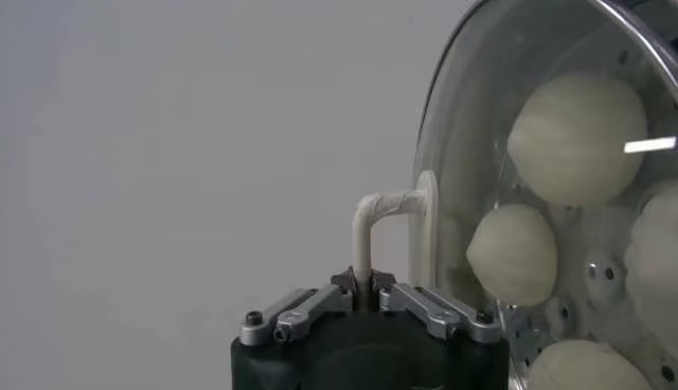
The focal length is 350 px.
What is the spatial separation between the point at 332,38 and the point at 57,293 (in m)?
0.517

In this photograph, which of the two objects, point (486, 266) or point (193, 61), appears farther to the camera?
point (193, 61)

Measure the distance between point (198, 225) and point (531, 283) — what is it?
0.408m

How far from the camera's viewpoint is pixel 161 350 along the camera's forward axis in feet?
1.558

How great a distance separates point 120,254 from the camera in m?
0.472

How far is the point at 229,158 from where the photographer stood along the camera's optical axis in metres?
0.484

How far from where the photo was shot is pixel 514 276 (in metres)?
0.233

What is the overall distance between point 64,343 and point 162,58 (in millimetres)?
412

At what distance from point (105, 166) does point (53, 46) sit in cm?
17.7

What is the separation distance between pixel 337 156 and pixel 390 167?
7.7 centimetres

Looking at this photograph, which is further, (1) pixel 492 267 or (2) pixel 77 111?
(2) pixel 77 111

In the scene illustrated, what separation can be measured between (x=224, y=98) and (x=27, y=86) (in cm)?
26.0

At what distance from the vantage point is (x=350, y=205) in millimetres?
495

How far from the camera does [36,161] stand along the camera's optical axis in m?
0.465

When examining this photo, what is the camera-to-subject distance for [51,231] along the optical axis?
1.534ft

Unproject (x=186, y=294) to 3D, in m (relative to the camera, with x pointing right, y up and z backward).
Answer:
(-0.211, -0.134, -0.476)

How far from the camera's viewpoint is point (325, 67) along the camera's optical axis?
495 mm

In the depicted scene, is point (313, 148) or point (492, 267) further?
point (313, 148)

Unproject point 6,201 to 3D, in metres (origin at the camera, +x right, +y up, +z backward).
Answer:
(-0.449, -0.007, -0.464)

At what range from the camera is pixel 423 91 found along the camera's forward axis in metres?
0.502

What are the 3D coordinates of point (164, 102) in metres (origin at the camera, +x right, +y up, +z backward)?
(-0.243, 0.129, -0.477)
